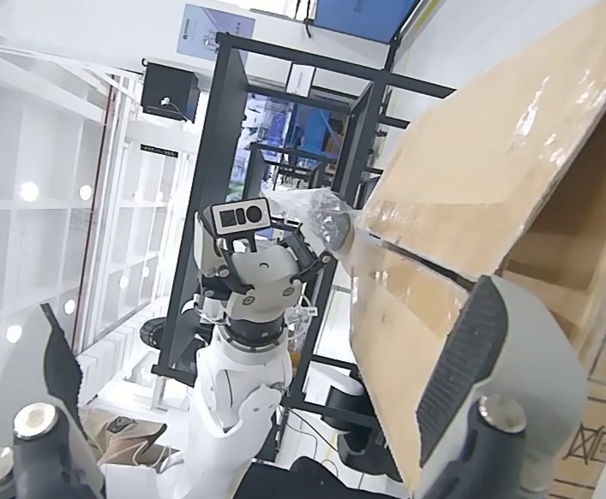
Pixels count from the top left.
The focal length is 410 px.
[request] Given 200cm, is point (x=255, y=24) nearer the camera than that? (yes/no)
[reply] No.
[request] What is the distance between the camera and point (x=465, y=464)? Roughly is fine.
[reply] 7cm.
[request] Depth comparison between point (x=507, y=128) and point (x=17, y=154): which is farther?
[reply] Point (x=17, y=154).
